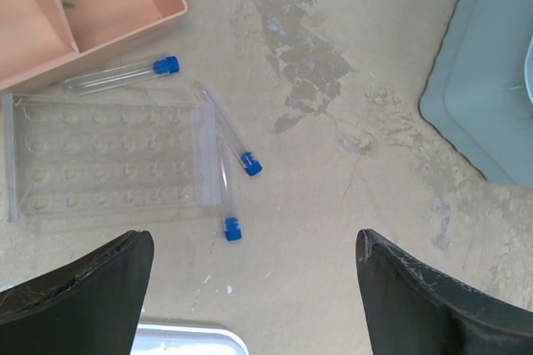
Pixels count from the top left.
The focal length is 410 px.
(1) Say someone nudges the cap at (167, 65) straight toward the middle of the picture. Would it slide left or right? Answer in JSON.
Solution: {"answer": "right"}
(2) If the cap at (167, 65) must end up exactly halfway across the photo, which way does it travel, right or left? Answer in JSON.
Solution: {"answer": "right"}
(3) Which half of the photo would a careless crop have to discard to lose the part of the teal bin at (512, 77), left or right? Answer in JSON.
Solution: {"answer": "right"}
